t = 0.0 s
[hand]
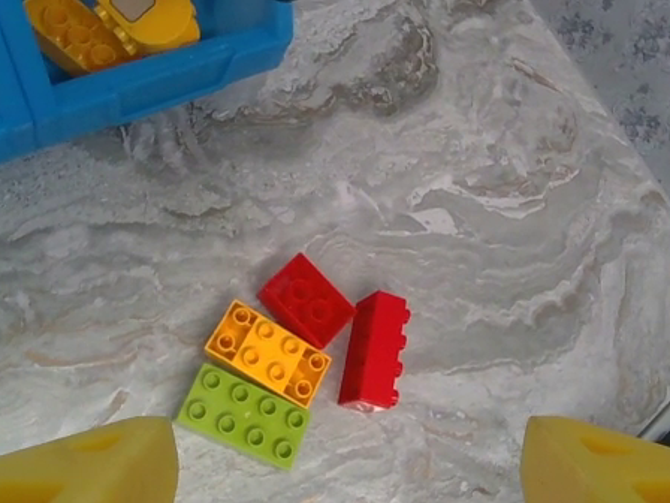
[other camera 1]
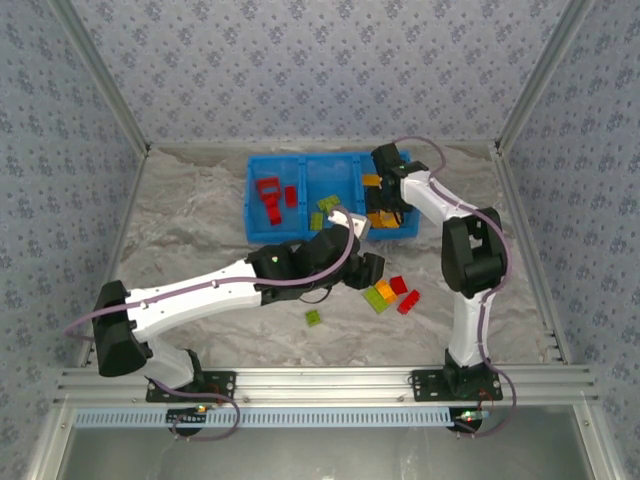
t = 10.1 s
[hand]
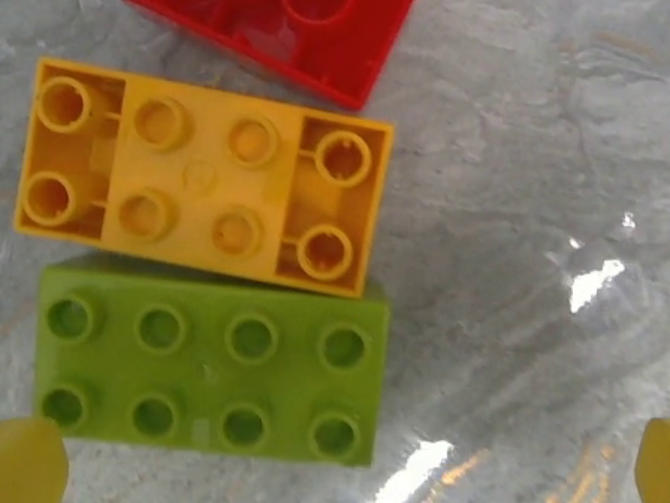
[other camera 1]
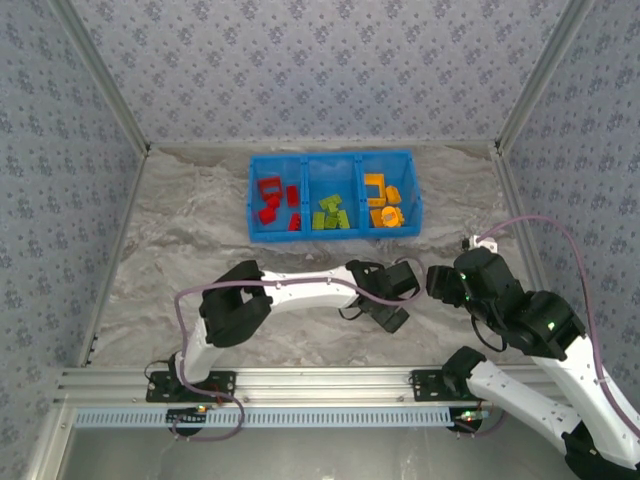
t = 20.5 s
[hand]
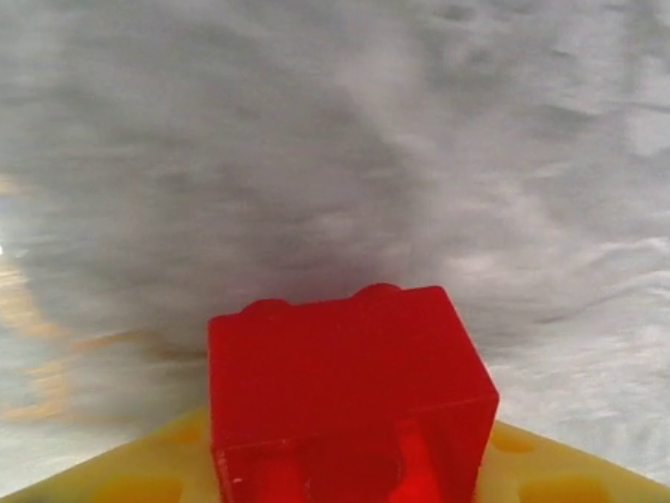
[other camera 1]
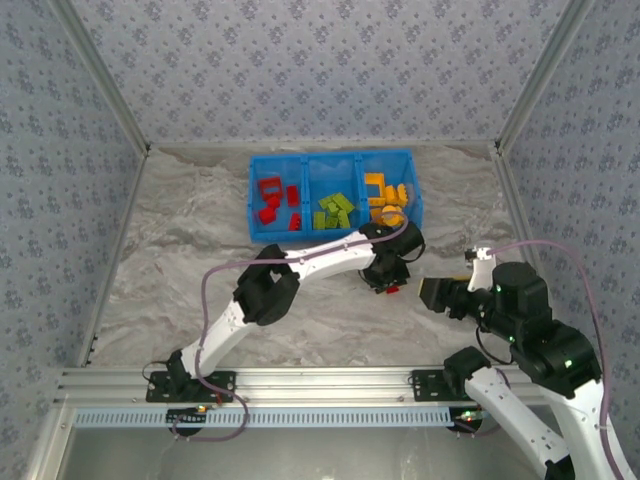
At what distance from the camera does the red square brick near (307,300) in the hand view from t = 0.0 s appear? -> 0.331 m
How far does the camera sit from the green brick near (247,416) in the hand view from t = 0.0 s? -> 0.302 m
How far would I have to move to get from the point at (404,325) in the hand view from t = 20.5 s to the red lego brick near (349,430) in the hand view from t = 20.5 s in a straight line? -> 0.017 m
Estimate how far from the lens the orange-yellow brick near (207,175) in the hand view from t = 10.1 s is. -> 0.102 m
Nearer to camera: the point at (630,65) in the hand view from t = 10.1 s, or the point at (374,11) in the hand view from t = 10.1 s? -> the point at (374,11) in the hand view from t = 10.1 s
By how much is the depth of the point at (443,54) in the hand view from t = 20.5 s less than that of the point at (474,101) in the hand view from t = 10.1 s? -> 0.042 m
